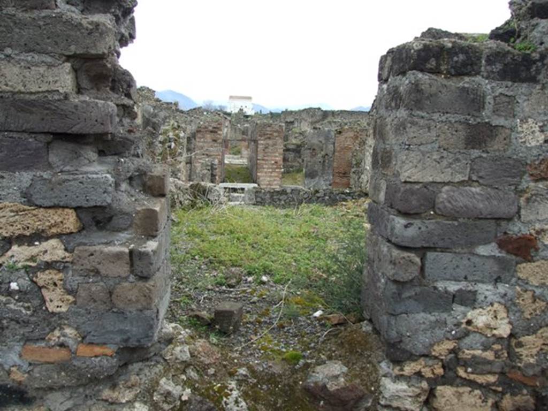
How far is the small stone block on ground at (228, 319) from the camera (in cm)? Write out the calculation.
Edge pixels: (228, 301), (228, 333)
Physical size ≈ 23.5 cm
Apparent size = 333 − 301 = 32 px
Focal length ≈ 450 px
Distance = focal length × physical size / apparent size = 450 × 23.5 / 32 = 330.5 cm
